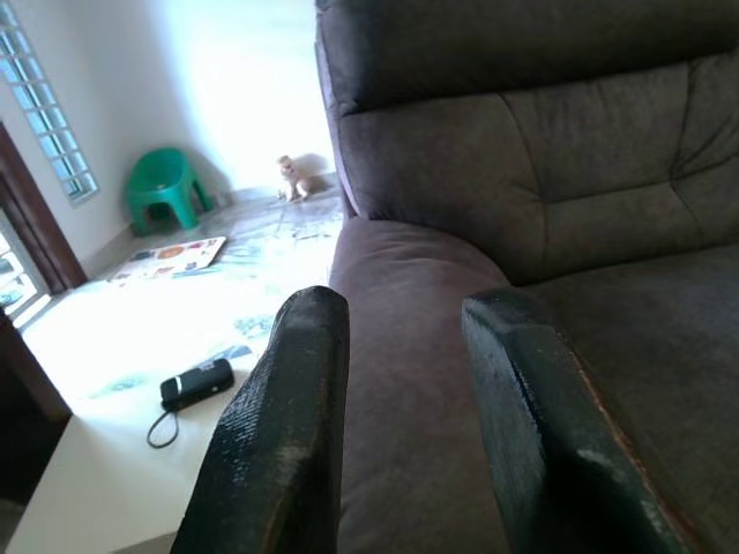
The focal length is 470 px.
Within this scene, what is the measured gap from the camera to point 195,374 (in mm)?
833

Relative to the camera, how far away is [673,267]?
2.465 feet

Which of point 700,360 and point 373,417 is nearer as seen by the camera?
point 373,417

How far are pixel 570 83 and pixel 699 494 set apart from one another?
0.607 meters

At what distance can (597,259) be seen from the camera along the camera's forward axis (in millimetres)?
785

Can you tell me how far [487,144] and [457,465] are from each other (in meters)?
0.551

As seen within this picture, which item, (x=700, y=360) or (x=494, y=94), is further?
(x=494, y=94)

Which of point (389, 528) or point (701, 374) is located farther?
point (701, 374)

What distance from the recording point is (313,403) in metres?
0.060

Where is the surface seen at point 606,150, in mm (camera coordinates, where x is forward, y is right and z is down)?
(758, 380, -199)

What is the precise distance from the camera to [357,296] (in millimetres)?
594

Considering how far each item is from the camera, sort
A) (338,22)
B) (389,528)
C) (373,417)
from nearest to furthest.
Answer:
(389,528) < (373,417) < (338,22)

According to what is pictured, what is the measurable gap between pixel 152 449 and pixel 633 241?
0.845 m

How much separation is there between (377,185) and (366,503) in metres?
0.543

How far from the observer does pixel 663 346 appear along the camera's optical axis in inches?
22.60

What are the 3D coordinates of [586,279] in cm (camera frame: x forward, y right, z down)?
(76.6, 34.9, 1.0)

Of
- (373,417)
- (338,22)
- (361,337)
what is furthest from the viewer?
(338,22)

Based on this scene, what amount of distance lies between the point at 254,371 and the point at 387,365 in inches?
14.77

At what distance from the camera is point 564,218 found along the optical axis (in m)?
0.768

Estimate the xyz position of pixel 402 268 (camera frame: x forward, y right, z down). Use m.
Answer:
(0.635, 0.041, -0.007)

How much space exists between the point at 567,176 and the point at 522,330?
2.504 ft

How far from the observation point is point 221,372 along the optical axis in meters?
0.831

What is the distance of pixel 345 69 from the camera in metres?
0.745
